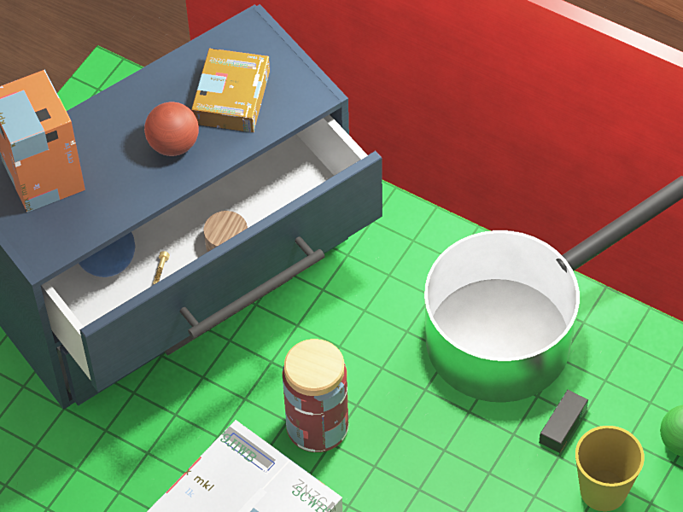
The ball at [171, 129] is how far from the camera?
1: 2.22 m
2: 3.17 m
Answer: 1
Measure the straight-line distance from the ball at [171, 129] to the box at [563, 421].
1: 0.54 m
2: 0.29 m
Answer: 1
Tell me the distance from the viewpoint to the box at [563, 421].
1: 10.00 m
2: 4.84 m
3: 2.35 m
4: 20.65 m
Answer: 3
